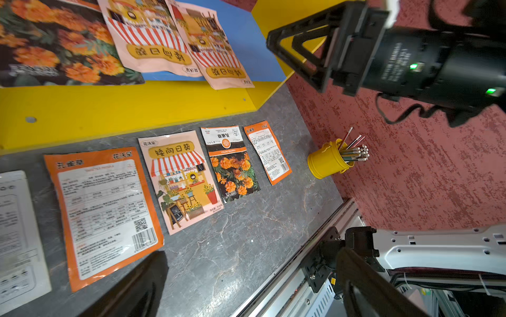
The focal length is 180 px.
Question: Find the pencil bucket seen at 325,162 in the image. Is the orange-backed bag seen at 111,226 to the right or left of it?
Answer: Left.

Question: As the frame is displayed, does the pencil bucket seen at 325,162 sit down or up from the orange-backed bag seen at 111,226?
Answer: Up.

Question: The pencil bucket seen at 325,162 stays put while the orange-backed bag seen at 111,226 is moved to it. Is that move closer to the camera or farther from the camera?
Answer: Farther.

